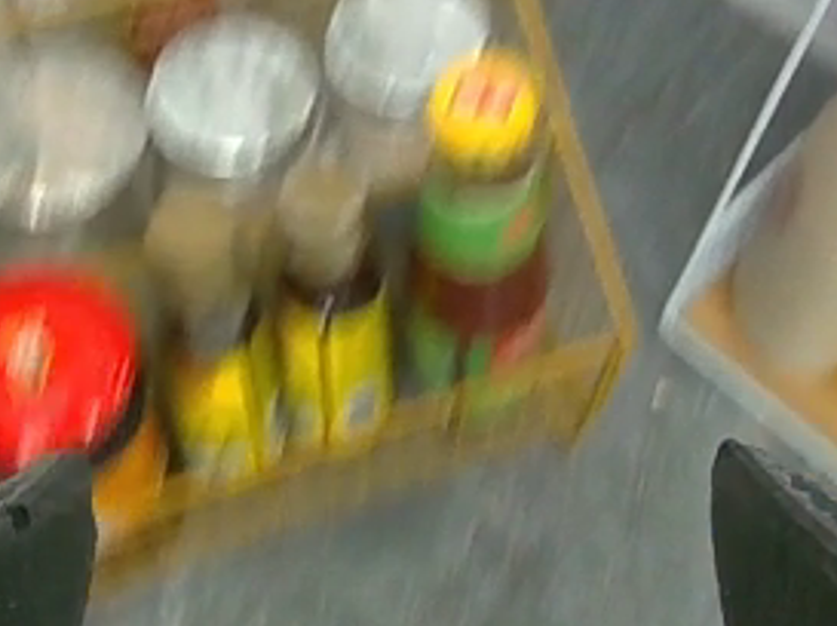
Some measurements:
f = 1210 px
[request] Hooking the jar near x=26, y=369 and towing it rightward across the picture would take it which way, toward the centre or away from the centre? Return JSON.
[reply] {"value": "toward the centre"}
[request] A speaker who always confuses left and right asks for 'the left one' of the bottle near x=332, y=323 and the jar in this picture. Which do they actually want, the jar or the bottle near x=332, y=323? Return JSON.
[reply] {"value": "the bottle"}
